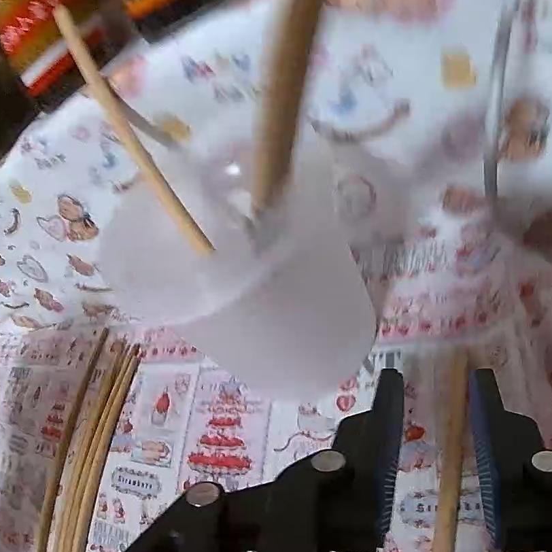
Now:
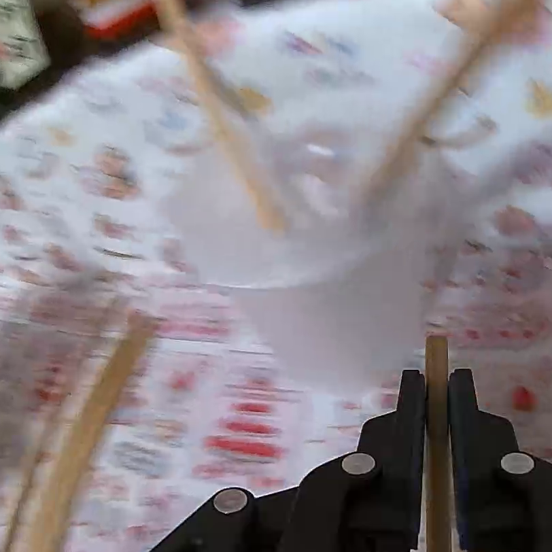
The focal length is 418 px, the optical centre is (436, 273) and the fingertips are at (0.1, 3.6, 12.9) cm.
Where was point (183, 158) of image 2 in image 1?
[123, 194]
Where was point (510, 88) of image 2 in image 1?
[419, 65]
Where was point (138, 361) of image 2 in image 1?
[129, 388]
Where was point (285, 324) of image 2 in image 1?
[230, 342]
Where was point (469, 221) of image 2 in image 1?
[410, 207]
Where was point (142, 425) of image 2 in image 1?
[134, 449]
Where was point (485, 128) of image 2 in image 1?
[403, 111]
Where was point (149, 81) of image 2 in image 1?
[80, 129]
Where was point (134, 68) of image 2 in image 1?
[66, 120]
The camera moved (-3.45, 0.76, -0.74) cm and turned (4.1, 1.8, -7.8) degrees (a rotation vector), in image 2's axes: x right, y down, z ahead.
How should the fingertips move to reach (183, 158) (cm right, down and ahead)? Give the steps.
In image 1: (123, 194)
Lens distortion: too large to triangulate
Depth ≈ 19.0 cm
Right of the camera ≈ -13.6 cm
Down from the camera ≈ -6.3 cm
Offset = (right, down, depth) − fingertips = (-13.6, -6.3, 19.0) − (0.1, 3.6, 12.9) = (-13.7, -9.9, 6.1) cm
Is that point where the fingertips would close? no
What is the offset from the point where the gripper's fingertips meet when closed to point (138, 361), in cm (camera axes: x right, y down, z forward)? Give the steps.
In image 1: (129, 388)
Lens distortion: too large to triangulate
Depth ≈ 20.3 cm
Right of the camera ≈ -18.1 cm
Down from the camera ≈ 5.3 cm
Offset = (right, down, depth) − fingertips = (-18.1, 5.3, 20.3) − (0.1, 3.6, 12.9) = (-18.2, 1.7, 7.4) cm
Is that point where the fingertips would close? no
